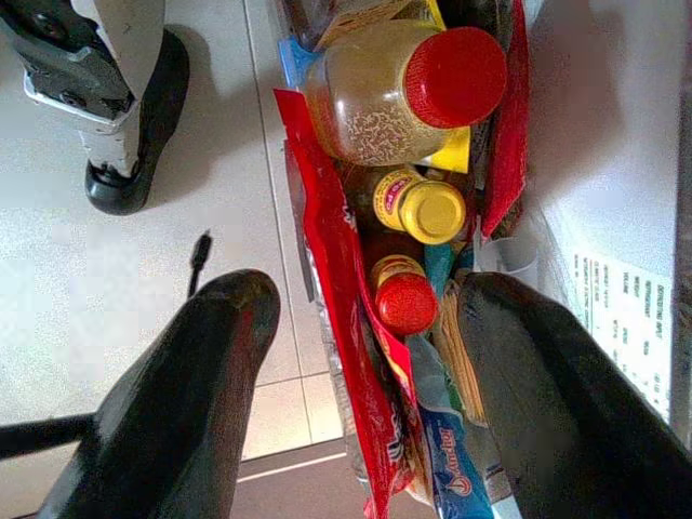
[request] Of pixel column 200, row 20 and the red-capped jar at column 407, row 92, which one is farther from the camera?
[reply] pixel column 200, row 20
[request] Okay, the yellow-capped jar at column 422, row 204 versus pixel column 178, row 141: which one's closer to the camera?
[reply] the yellow-capped jar at column 422, row 204
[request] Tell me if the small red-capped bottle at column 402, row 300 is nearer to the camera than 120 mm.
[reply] no
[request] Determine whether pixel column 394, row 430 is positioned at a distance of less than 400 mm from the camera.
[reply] yes
